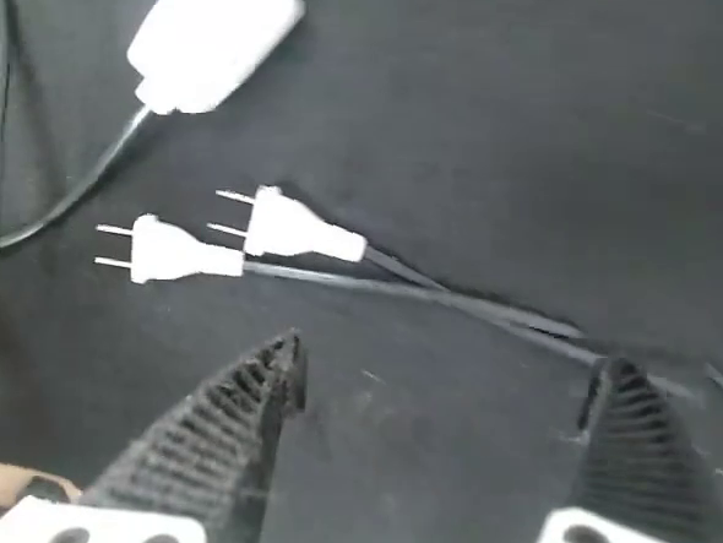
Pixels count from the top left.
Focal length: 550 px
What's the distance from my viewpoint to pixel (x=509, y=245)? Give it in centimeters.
20.5 cm.
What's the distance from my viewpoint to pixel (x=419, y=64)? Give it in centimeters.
18.9 cm.
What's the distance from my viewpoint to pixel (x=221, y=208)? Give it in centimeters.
20.8 cm.
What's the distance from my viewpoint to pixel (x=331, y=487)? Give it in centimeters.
24.2 cm.
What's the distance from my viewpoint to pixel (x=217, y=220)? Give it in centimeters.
20.9 cm.
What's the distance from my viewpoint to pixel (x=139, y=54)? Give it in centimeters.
17.6 cm.
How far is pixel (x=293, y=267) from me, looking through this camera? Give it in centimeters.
21.3 cm.
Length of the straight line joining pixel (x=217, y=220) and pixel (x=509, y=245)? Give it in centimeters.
10.9 cm.
